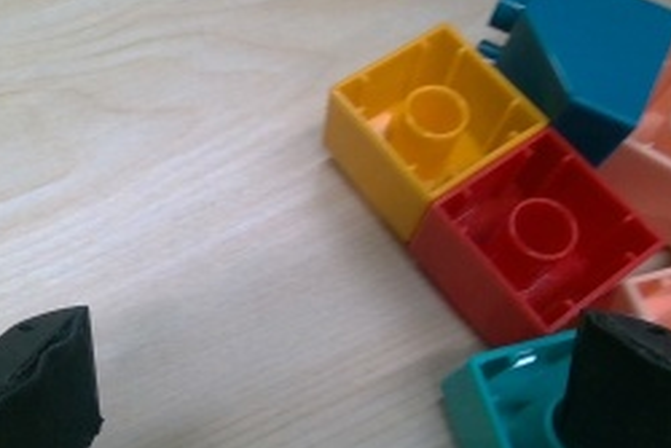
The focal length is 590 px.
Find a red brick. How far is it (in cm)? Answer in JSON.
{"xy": [535, 250], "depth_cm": 11.6}
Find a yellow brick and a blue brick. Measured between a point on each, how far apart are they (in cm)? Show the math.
Yellow brick: at (430, 119), depth: about 12.4 cm
Blue brick: at (591, 54), depth: about 11.2 cm
Offset in the image plane: about 2.9 cm
Depth offset = 12.4 - 11.2 = 1.2 cm
Straight-line distance = sqrt(offset in the image plane^2 + depth offset^2) = sqrt(2.9^2 + 1.2^2) = 3.1 cm
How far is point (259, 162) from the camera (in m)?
0.14
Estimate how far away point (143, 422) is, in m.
0.12
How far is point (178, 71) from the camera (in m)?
0.15
